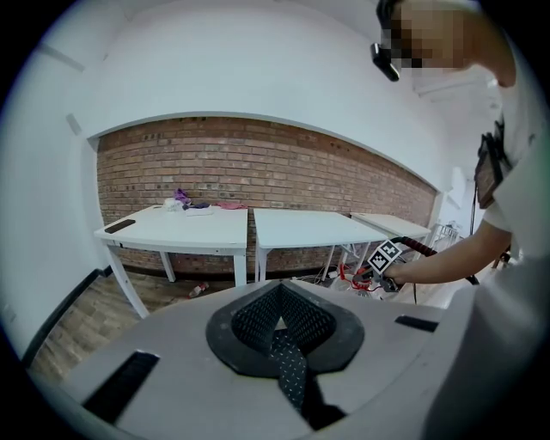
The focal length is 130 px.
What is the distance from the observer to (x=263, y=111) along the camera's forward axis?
692 mm

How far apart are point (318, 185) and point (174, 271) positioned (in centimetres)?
158.5

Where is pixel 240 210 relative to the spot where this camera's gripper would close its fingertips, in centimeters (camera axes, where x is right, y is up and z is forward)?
(-27.3, 11.4, 78.5)

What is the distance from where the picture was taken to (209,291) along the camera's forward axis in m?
0.994

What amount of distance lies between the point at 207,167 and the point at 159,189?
0.449 meters

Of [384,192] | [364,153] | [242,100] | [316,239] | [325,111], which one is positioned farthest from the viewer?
[384,192]

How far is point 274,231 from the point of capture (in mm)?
612

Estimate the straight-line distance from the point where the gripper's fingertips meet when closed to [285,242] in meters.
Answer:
0.406

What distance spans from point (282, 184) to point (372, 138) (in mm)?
942

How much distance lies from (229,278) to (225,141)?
119.5cm

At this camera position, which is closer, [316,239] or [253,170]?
[316,239]

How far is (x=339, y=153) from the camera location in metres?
1.022

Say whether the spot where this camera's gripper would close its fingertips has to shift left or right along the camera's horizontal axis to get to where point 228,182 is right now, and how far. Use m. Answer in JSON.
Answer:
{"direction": "left", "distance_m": 0.378}

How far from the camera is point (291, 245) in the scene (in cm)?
51.0

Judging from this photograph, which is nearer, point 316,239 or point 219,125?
point 316,239

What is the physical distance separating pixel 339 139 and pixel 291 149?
0.465 metres

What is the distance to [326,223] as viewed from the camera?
812mm

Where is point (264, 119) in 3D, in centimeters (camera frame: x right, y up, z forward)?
(-9.2, 68.9, 76.9)

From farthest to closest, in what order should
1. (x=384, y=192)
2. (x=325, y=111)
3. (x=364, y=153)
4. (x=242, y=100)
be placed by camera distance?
(x=384, y=192) → (x=364, y=153) → (x=325, y=111) → (x=242, y=100)

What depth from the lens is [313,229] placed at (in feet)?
2.255

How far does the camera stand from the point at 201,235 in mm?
479

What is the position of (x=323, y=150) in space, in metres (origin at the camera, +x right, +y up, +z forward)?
(0.389, 0.576, 0.988)

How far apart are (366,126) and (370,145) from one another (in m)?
0.173

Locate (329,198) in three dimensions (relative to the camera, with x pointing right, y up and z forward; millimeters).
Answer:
(478, 182, 1133)

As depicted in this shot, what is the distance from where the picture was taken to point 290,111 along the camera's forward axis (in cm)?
72.4

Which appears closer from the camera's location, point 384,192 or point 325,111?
point 325,111

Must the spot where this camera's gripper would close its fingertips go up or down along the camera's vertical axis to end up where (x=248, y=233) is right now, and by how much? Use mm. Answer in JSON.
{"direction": "down", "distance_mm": 70}
